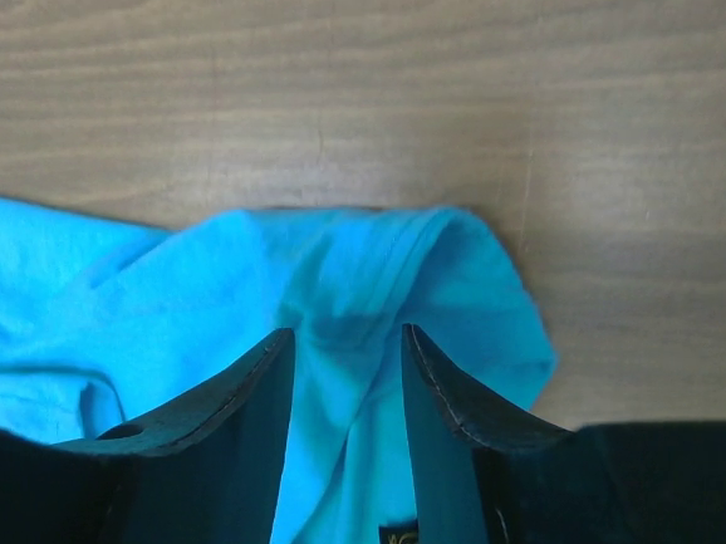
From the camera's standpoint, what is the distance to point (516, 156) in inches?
6.40

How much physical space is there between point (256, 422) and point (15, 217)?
187 mm

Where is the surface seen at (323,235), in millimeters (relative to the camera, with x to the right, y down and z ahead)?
(-13, -12, 166)

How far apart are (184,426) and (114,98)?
0.573 ft

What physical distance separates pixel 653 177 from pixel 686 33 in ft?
0.137

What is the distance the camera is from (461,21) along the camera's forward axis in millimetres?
160

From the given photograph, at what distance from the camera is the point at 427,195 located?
0.173 meters

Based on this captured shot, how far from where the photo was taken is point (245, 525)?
8.8 cm

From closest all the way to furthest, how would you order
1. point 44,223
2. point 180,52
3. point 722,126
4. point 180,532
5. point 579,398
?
point 180,532 → point 722,126 → point 579,398 → point 180,52 → point 44,223

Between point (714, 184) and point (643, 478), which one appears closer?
point (643, 478)

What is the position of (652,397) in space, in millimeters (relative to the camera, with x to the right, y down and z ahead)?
(96, 42, 163)

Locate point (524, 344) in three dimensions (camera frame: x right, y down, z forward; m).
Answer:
(0.054, 0.024, 0.166)

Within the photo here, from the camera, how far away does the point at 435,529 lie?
8.1 centimetres

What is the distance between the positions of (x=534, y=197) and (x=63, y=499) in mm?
153

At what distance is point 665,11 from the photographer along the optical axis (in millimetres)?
144

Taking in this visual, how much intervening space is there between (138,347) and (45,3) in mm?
148

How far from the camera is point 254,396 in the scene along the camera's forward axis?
0.094 metres

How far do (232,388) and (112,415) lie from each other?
15.5cm

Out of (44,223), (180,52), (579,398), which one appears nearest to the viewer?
(579,398)

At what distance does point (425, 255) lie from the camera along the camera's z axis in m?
0.158

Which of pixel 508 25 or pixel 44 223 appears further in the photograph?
pixel 44 223

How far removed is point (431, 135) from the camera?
6.65 inches

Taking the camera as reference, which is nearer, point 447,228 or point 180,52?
point 447,228
